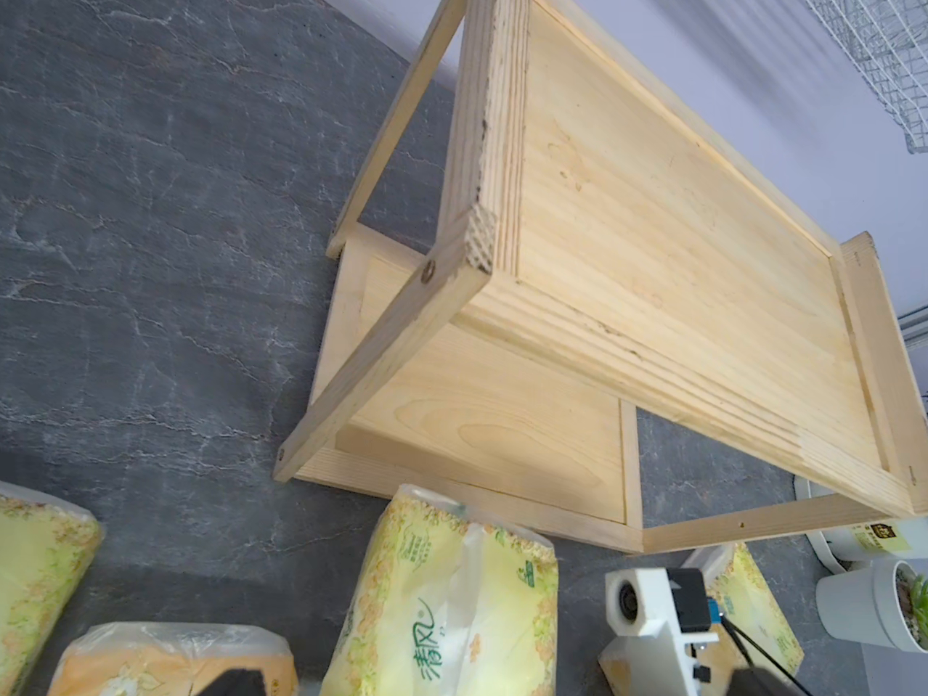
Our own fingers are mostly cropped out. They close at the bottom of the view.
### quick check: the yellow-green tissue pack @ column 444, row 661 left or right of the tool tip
left

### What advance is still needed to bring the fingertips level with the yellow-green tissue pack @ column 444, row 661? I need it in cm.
about 7.7 centimeters

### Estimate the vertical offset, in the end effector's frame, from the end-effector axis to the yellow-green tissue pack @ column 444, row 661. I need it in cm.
down by 9.0 centimeters

